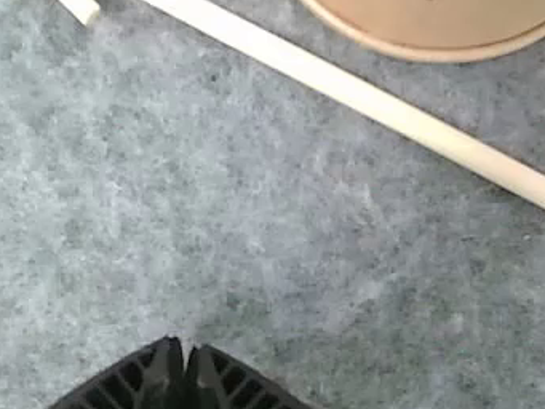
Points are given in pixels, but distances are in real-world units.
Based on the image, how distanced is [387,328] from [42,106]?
0.258 feet

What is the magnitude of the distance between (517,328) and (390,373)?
26mm

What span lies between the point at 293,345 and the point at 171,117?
0.05 metres

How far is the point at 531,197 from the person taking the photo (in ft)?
0.47

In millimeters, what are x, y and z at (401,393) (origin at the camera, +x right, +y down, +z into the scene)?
(25, 36, 139)

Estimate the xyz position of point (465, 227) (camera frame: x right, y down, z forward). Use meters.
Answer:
(0.037, 0.005, 0.143)

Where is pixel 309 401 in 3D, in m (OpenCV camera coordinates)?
(0.007, 0.037, 0.137)

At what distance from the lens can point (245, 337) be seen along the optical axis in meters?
0.14

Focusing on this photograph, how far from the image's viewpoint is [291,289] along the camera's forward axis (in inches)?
5.43

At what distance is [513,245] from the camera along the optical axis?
0.14 metres

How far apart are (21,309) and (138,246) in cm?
2.5

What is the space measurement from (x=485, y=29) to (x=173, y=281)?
7.2cm

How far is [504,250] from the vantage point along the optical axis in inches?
5.64

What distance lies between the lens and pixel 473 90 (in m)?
0.15

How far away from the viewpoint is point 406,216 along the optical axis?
142 mm

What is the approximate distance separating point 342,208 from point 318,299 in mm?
18

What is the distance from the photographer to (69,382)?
13.3cm

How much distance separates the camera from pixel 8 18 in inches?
5.47
